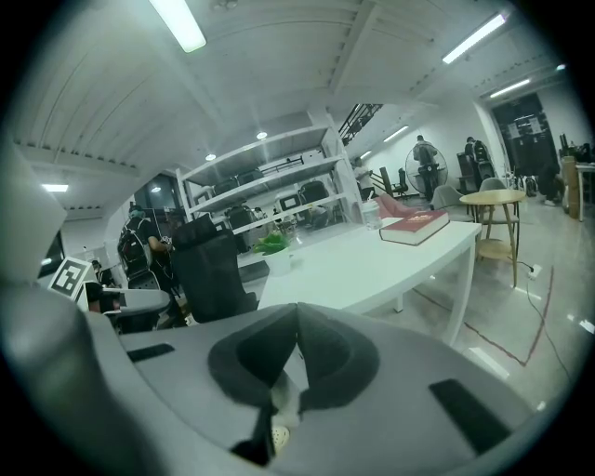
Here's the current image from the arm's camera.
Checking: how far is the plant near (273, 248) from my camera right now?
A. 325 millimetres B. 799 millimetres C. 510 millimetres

C

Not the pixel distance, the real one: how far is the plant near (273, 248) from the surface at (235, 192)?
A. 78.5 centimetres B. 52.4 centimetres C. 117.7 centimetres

C

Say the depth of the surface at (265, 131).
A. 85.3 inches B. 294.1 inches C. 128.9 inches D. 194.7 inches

A

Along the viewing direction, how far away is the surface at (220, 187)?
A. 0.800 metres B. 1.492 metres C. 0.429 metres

B

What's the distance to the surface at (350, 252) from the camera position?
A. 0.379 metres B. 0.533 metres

B

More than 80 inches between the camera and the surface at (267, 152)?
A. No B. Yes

A

